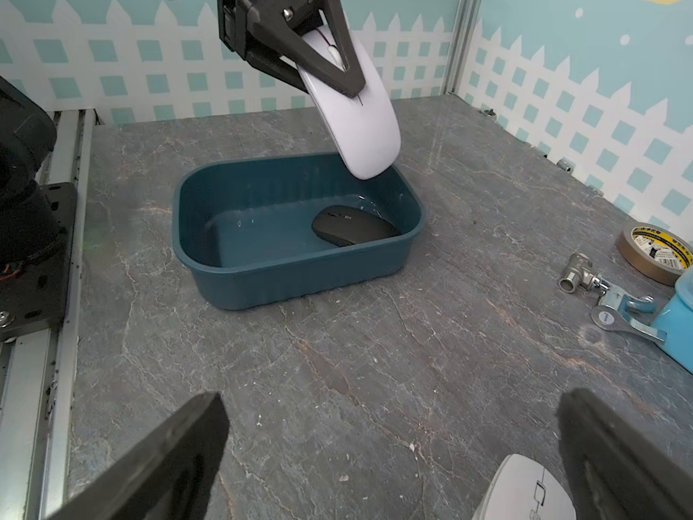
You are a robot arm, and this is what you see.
the depth move for the white Lecoo mouse @ (358, 118) to reach the black mouse @ (348, 226), relative to the camera, is farther
In this shot, the vertical image direction of the black mouse @ (348, 226) with respect to the white Lecoo mouse @ (358, 118) is down.
To line up with the gripper, the black mouse @ (348, 226) must be moved to the right in this image.
Decreasing the gripper's distance from the white Lecoo mouse @ (358, 118) requires a lateral move to the left.
